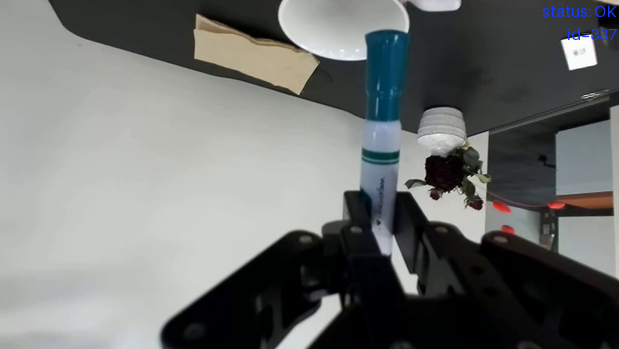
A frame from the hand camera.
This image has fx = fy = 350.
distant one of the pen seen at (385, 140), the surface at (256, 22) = surface at (256, 22)
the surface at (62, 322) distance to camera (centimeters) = 57
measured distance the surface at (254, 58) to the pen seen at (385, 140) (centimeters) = 39
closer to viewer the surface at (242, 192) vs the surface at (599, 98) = surface at (599, 98)
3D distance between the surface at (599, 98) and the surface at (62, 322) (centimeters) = 86
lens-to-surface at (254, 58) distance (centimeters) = 50
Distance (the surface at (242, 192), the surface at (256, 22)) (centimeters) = 32
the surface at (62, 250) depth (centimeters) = 57
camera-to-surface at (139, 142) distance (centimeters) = 60
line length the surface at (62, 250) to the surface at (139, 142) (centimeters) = 21
